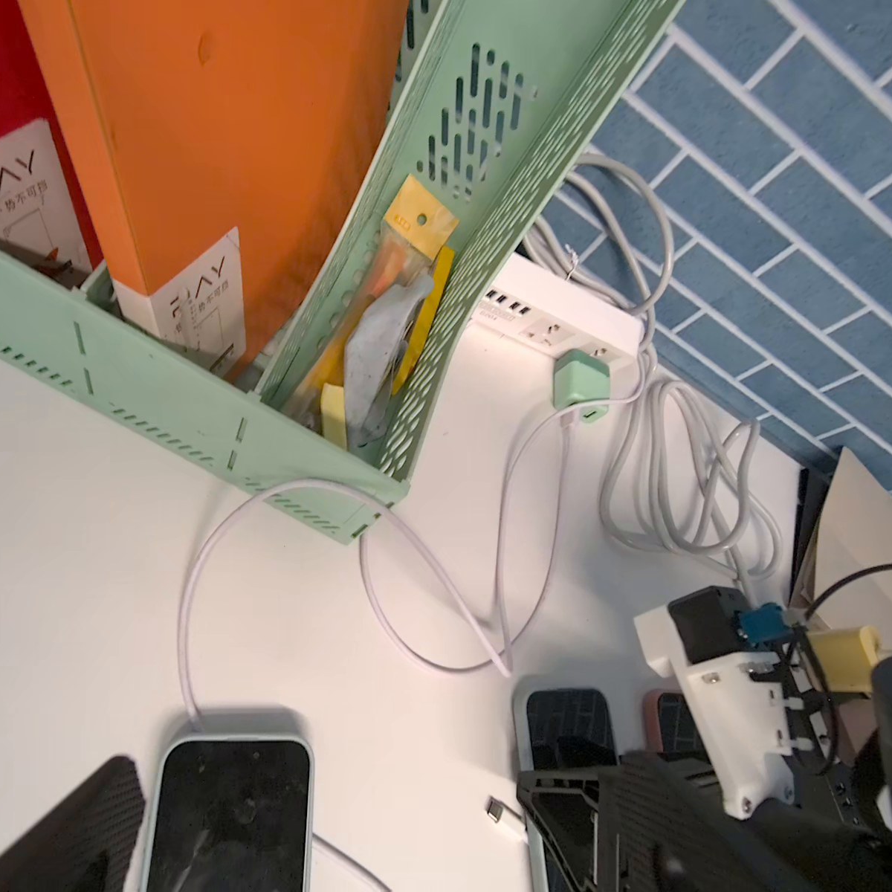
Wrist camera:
My fingers reach the phone @ (229, 825) once I move 7 cm to the left, 15 cm down and 8 cm forward.
